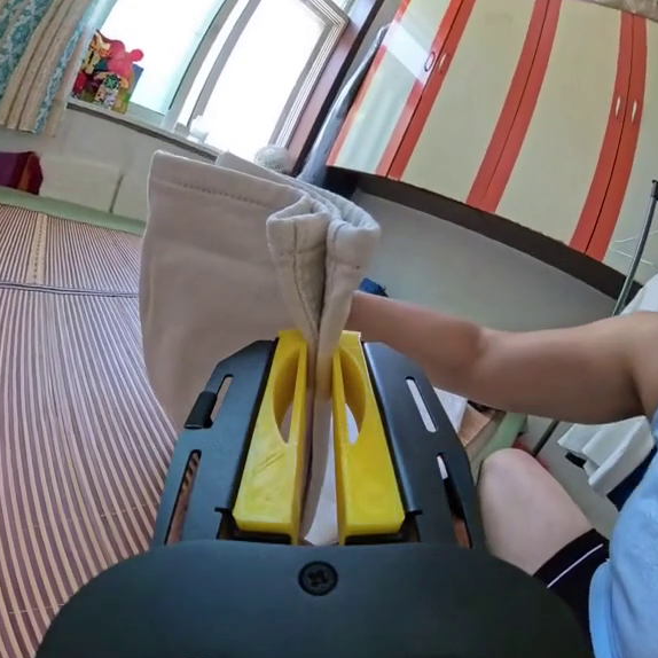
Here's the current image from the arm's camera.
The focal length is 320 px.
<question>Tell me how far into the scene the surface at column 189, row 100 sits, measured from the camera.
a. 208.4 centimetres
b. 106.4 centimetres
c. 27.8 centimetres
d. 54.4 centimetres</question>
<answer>a</answer>
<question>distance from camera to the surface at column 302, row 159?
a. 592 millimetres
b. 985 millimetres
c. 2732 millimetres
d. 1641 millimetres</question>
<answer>c</answer>
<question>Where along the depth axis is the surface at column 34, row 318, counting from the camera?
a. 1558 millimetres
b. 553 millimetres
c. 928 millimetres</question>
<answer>b</answer>
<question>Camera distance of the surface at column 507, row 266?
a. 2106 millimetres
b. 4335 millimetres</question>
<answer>a</answer>
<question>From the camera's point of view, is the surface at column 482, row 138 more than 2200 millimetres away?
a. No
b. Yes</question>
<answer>a</answer>
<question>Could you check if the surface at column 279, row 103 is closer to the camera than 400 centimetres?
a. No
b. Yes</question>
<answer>b</answer>
